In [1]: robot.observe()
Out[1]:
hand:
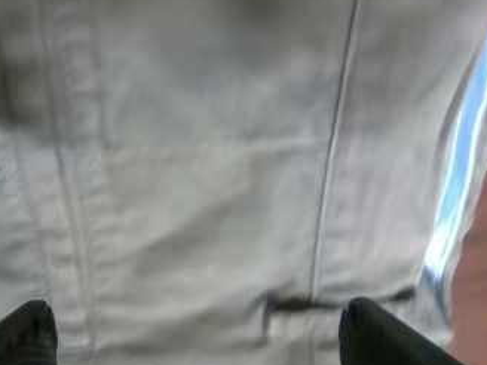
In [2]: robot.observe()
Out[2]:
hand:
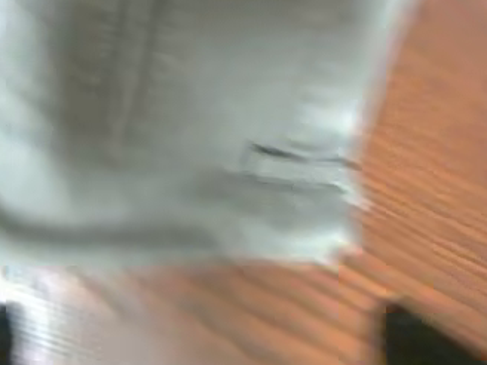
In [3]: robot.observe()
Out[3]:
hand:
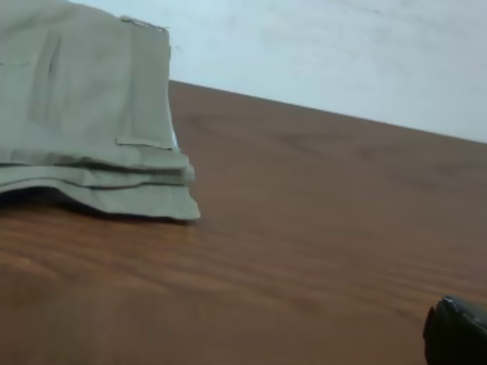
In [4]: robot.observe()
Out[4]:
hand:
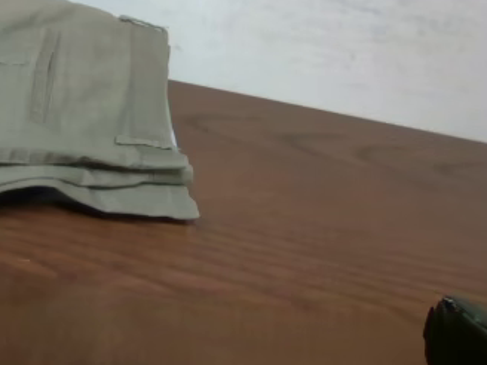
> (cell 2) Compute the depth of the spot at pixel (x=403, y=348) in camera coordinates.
Approximately 90 millimetres.
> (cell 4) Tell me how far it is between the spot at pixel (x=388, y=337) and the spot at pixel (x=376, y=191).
Approximately 193 millimetres.
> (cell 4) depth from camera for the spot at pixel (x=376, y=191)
Approximately 509 millimetres.
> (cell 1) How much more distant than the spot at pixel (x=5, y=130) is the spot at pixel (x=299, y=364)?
Approximately 79 millimetres.
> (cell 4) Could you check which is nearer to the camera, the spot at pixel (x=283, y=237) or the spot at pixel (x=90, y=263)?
The spot at pixel (x=90, y=263).
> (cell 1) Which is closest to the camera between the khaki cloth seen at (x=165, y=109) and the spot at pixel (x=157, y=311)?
The khaki cloth seen at (x=165, y=109).
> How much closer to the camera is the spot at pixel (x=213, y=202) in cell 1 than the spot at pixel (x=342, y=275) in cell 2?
123 millimetres.
